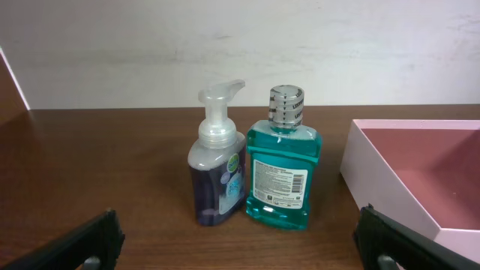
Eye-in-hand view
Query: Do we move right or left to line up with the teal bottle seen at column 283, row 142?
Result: right
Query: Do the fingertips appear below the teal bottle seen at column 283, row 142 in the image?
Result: yes
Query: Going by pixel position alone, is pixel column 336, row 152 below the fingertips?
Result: no
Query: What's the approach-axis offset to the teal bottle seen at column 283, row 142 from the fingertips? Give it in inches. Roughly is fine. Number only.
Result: 5
